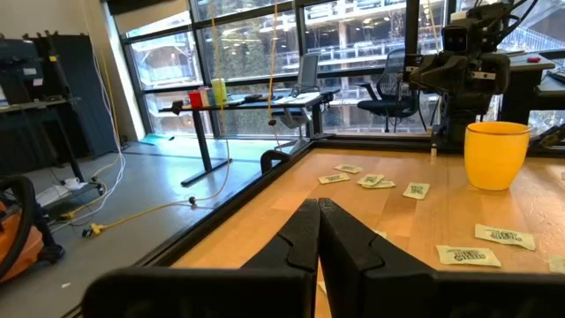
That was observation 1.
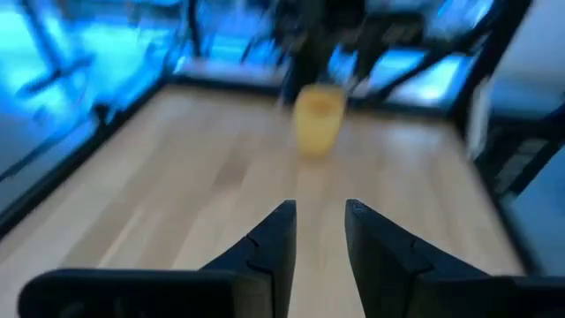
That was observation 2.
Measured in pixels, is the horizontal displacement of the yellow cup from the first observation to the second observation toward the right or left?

Left

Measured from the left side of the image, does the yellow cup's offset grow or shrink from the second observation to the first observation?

Grow

